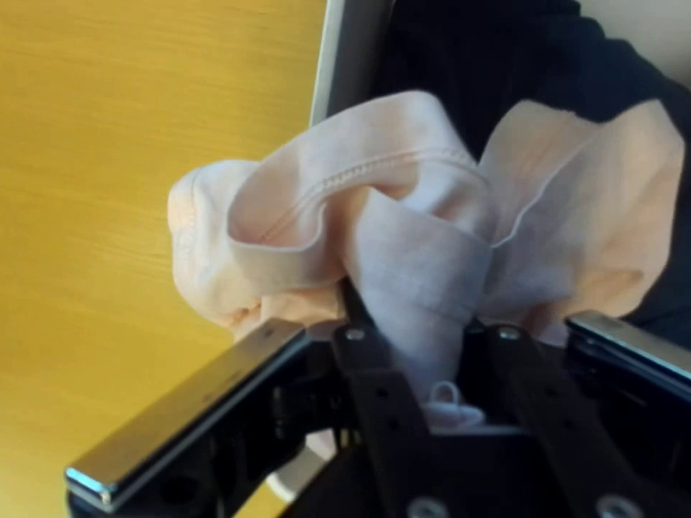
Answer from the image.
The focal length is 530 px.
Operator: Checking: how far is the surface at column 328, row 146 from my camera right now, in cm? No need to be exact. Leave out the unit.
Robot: 15
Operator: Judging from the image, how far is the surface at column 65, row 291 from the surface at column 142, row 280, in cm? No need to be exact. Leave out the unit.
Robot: 8
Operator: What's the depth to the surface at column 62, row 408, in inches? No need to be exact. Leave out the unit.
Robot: 21
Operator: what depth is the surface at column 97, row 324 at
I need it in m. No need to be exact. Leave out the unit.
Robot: 0.47
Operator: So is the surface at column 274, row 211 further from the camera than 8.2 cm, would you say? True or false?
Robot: true
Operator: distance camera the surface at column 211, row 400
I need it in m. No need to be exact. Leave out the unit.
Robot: 0.10
